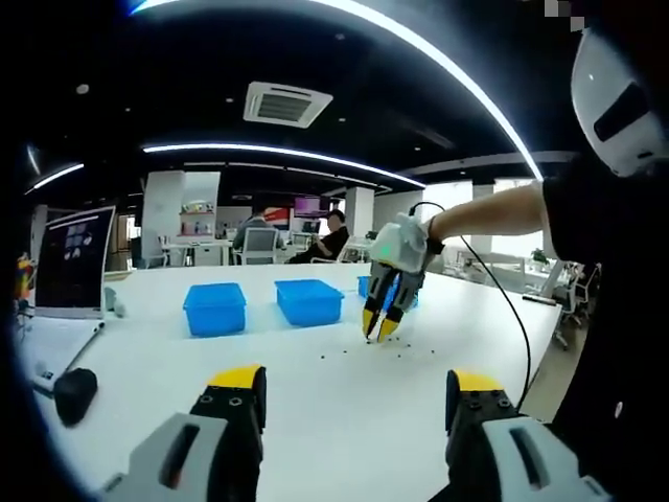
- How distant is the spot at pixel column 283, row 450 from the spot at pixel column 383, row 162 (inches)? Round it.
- 188 inches
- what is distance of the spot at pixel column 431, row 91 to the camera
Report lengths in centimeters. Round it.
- 169 centimeters
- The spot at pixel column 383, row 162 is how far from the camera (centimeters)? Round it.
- 418 centimeters
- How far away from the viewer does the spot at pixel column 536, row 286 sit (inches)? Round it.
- 64 inches
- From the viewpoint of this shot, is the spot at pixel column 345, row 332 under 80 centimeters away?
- yes
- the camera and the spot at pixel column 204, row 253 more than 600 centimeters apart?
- no
